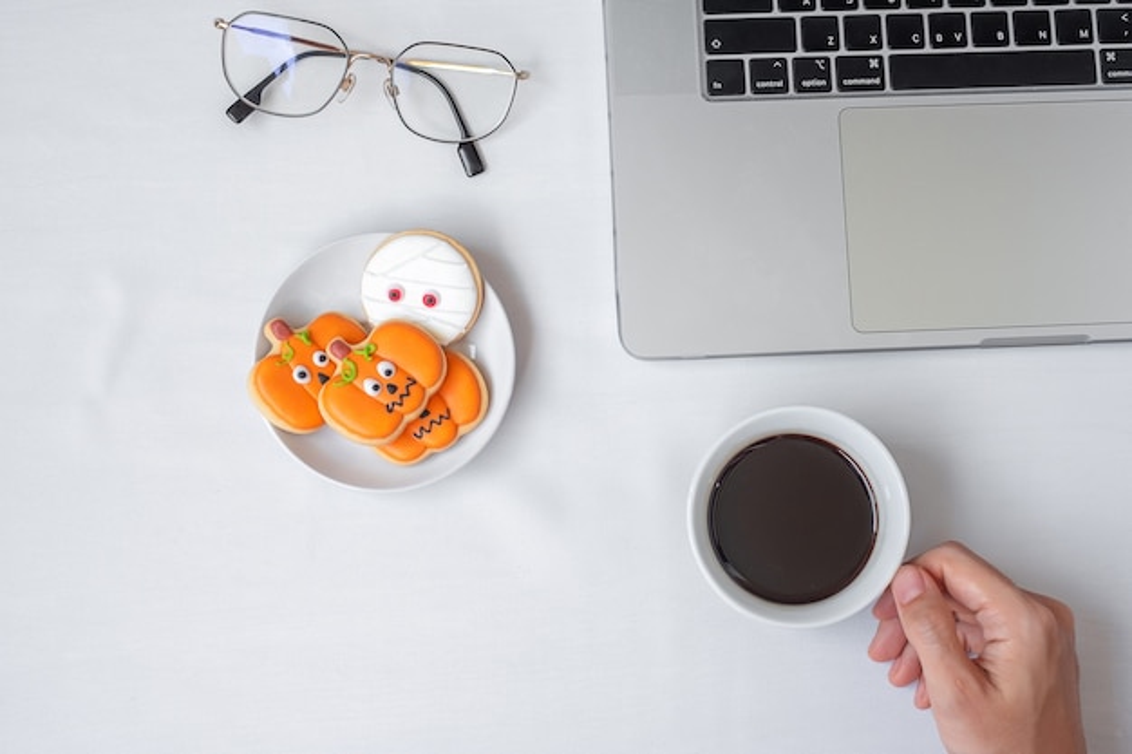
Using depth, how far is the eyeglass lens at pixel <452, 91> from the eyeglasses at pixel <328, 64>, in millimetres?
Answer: About 59 mm
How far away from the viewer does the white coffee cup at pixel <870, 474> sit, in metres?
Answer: About 0.643 m
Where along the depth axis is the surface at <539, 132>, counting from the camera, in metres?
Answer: About 0.692 m
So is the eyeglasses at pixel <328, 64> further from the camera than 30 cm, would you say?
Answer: Yes
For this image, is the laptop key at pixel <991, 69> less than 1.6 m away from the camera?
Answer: Yes
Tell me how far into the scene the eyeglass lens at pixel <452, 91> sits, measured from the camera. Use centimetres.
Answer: About 69.1 cm
